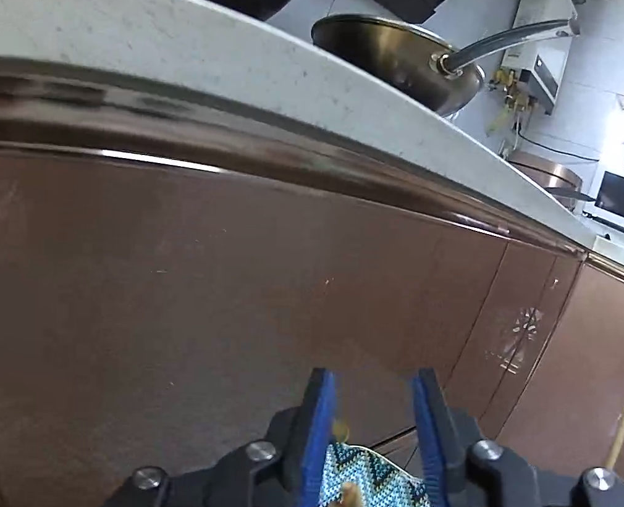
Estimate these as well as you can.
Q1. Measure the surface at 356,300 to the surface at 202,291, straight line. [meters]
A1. Estimated: 0.137 meters.

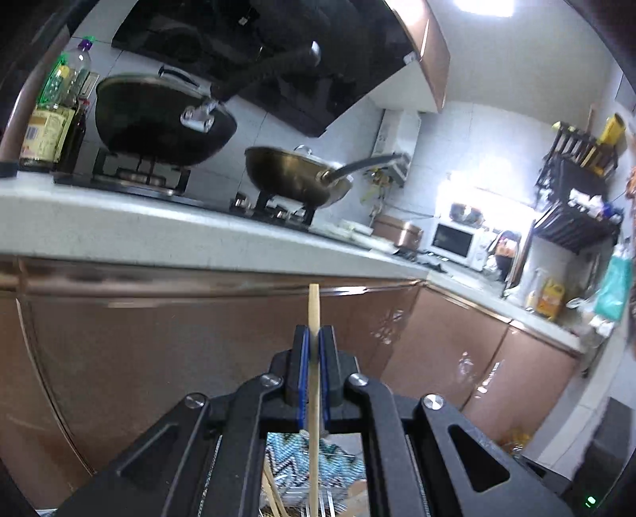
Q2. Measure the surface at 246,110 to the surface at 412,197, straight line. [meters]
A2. Estimated: 1.255 meters.

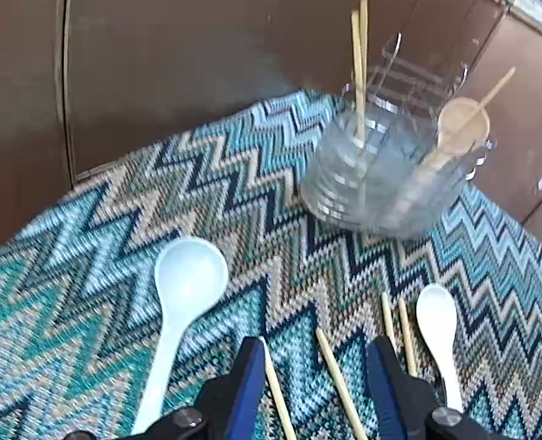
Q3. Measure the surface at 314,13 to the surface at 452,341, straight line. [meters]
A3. Estimated: 0.407 meters.

